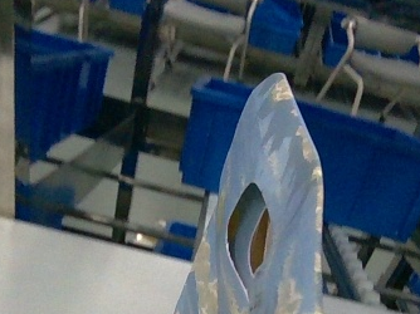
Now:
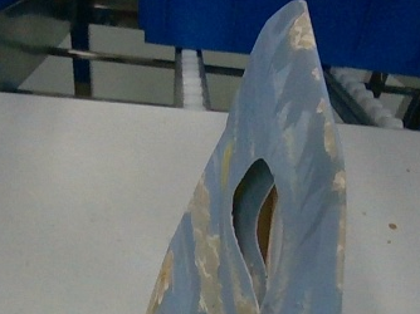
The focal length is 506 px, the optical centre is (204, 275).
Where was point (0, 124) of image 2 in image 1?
[69, 260]
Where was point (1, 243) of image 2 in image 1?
out of view
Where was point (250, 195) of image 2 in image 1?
moved
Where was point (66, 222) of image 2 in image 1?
out of view
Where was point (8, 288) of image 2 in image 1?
out of view
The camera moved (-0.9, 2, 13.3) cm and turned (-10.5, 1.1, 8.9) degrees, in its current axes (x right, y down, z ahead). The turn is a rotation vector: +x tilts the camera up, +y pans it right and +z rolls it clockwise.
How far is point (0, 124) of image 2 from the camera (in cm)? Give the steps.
Match in image 1: (69, 260)
Lens distortion: small
With the camera's turn undone = (69, 260) rotated by (10.5, -1.1, -8.9) degrees = (48, 188)
Disparity in y = 188 - 124 = 64 px
Pixels from centre = 188 - 275 = -87 px
Depth = (focal length * move down - pixels from centre * move ahead) / disparity = (506 * 2 - (-87) * 13.3) / 64 = (1012 - (-1157.1)) / 64 = 2169.1 / 64 = 33.9 cm
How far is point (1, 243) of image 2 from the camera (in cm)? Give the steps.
Match in image 1: out of view, so can't triangulate
Depth: about 26.5 cm
